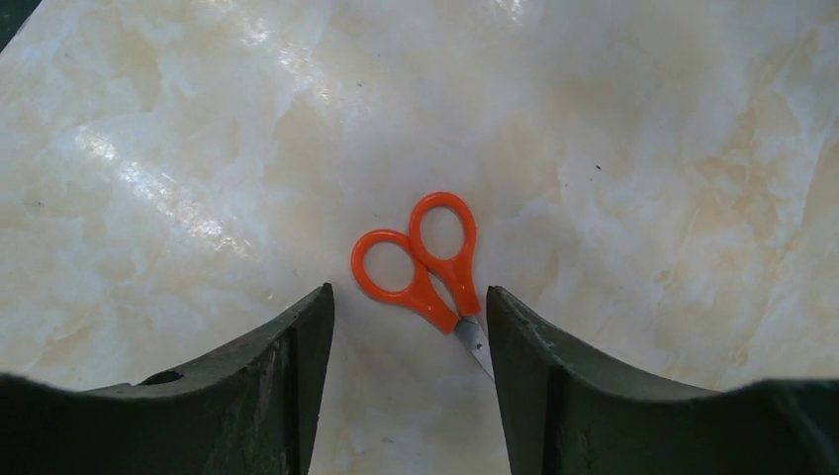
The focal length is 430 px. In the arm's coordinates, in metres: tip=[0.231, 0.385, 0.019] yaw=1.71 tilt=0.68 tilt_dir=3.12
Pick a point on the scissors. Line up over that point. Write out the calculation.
Scissors: at (418, 297)
Going straight down, the gripper lands at: (406, 295)
Error right in the image ~ 0.004 m
Error up in the image ~ -0.001 m
Image right, in the arm's axes = (cos(yaw), sin(yaw)) = (cos(1.71), sin(1.71)) = (-0.139, 0.990)
Image up, in the arm's axes = (-sin(yaw), cos(yaw)) = (-0.990, -0.139)
Move = error right * image right + error up * image up = 0.004 * (-0.139, 0.990) + (-0.001) * (-0.990, -0.139) = (0.000, 0.004) m
Goal = tip + move = (0.231, 0.385) + (0.000, 0.004) = (0.231, 0.389) m
Length of the move = sqrt(0.000**2 + 0.004**2) = 0.004 m
Lined up before the move (within 0.02 m)? 0.004 < 0.02, so yes
